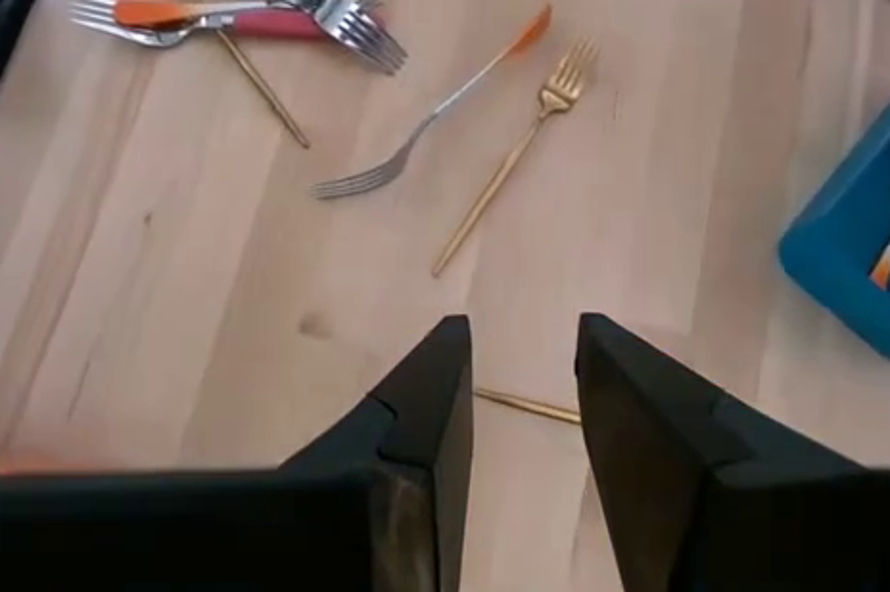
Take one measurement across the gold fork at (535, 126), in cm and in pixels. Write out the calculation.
True size ≈ 19.1 cm
Opposite edges: (431, 270), (594, 47)
Apparent size = sqrt((594 - 431)^2 + (270 - 47)^2) = 276 px
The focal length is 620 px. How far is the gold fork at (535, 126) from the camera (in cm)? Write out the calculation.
Distance = focal length * true size / apparent size = 620 * 19.1 / 276 = 42.9 cm
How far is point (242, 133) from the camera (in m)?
0.401
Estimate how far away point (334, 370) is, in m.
0.372
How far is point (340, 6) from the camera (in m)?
0.405
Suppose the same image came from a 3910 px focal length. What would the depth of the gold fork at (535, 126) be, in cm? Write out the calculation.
Distance = focal length * true size / apparent size = 3910 * 19.1 / 276 = 270.6 cm
